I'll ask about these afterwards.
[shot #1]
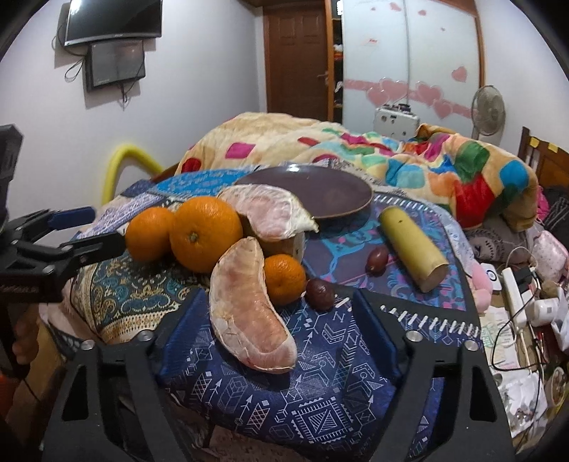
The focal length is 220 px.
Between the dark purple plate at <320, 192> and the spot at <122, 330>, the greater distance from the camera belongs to the dark purple plate at <320, 192>.
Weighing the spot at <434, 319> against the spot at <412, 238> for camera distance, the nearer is the spot at <434, 319>.
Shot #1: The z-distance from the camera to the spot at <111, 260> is 20 centimetres.
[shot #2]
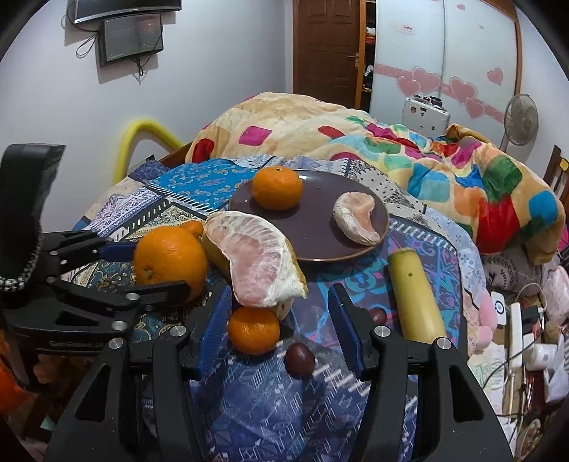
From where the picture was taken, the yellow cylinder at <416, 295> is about 15 centimetres away.
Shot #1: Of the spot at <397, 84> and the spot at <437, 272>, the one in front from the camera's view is the spot at <437, 272>.
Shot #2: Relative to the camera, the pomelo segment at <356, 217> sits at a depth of 22 centimetres.
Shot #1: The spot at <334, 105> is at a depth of 177 centimetres.
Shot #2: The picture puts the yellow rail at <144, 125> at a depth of 101 centimetres.
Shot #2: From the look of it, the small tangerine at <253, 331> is 13 centimetres from the camera.
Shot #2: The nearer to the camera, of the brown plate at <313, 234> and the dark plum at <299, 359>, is the dark plum.
